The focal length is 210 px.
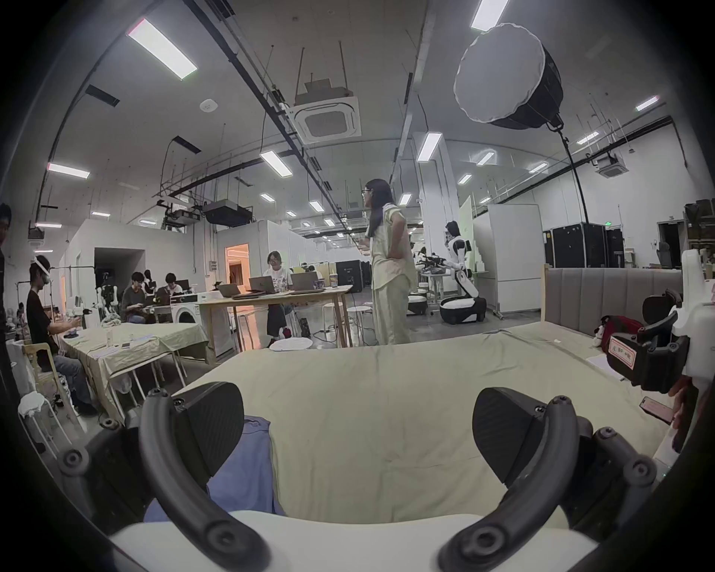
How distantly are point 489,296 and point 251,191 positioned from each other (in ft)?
26.74

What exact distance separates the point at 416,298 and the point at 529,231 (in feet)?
7.73

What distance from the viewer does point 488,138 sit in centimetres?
498.4

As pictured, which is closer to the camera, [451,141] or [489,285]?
[489,285]

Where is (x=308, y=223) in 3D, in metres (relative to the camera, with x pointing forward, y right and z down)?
(8.273, -2.029, -2.575)

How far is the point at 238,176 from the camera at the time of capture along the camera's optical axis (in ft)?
19.95

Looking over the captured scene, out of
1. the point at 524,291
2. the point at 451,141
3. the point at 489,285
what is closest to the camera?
the point at 524,291

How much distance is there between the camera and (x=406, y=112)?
3409 millimetres

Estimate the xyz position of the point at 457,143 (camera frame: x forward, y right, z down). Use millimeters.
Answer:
(5606, 3353, -4824)

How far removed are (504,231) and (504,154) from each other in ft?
18.65

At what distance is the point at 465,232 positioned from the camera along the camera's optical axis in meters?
3.66

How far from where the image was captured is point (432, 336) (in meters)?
2.55

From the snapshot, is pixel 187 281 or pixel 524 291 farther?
pixel 187 281

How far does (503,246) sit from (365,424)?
332.9 cm

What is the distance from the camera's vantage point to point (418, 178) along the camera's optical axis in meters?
5.86

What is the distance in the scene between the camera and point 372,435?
45.9 centimetres

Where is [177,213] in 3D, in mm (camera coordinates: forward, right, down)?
(4984, -5901, -2369)

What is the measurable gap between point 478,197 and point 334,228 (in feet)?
19.16

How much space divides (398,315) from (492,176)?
8078 mm

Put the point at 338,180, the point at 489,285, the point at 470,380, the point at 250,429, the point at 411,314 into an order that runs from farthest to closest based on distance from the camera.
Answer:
the point at 338,180 > the point at 411,314 > the point at 489,285 > the point at 470,380 > the point at 250,429

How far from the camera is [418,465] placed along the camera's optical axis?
33.7cm

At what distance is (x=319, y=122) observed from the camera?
8.484ft
